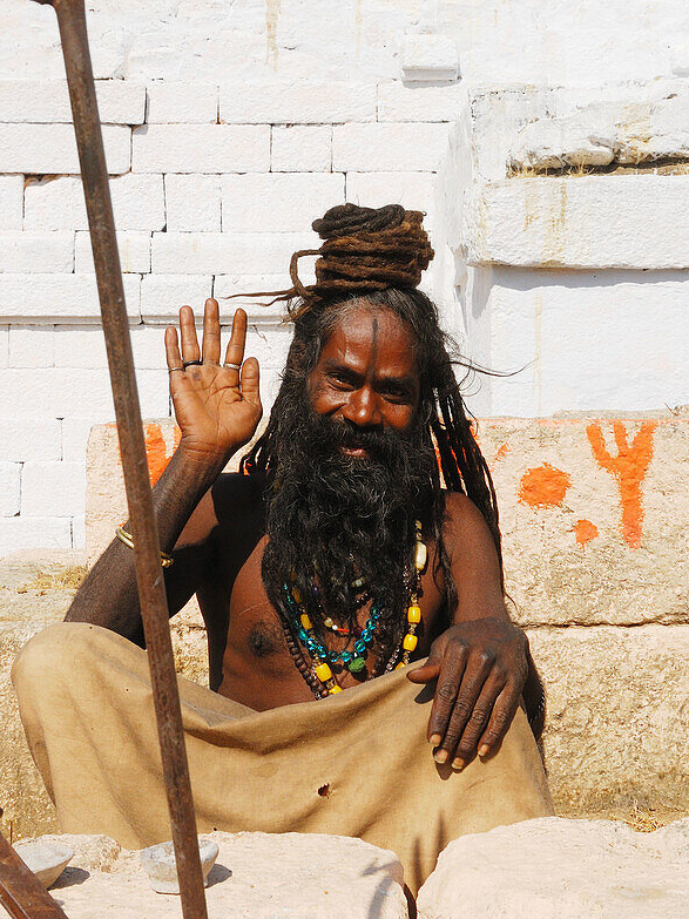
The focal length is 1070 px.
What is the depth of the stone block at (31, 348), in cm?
743.4
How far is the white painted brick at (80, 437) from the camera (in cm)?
740.2
